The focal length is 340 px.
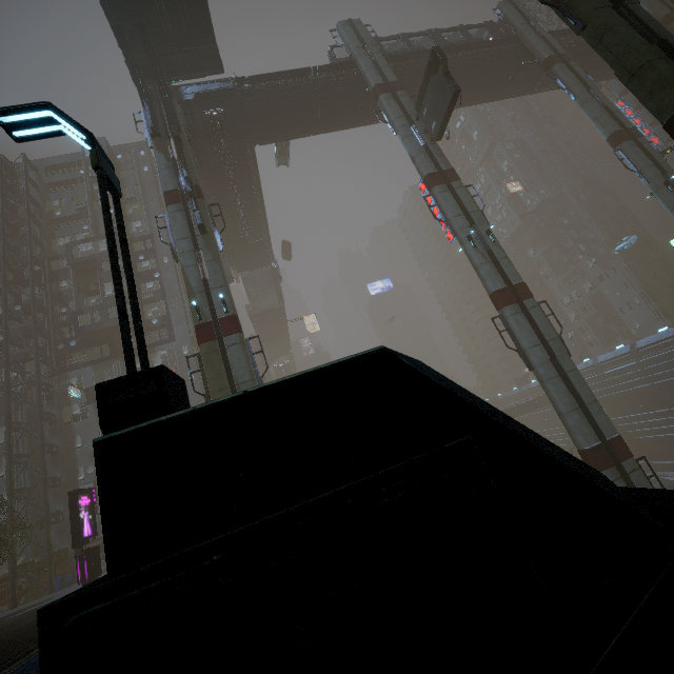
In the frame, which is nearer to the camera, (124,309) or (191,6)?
(124,309)

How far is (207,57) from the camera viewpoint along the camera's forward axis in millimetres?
22531

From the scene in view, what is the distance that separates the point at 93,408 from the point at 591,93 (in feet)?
170

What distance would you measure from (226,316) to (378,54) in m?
24.4

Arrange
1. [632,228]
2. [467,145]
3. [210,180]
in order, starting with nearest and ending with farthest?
1. [210,180]
2. [632,228]
3. [467,145]

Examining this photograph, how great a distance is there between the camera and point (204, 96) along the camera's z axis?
82.7 ft

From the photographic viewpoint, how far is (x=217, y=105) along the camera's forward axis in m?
26.1

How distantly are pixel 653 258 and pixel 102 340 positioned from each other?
79.9 m

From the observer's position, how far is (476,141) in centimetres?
7212

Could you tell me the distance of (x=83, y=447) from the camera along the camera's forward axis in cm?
3222

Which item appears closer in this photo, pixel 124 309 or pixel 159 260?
pixel 124 309

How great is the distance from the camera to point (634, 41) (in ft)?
33.6

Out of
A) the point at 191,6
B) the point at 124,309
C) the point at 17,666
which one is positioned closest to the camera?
the point at 124,309

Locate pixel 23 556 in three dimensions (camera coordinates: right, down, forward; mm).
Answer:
(-26569, 18620, 28578)

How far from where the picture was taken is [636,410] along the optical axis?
42.9m

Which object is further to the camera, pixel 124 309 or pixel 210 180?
pixel 210 180

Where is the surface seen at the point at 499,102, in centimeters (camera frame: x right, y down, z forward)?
(3217, -4633, 6662)

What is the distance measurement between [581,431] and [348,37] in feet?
105

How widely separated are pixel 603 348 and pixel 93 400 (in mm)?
76703

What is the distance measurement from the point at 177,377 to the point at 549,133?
274 feet

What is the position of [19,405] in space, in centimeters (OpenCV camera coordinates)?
(-3056, 664, 3244)

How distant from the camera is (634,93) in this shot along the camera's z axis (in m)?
10.4

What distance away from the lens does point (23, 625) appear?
14242 millimetres
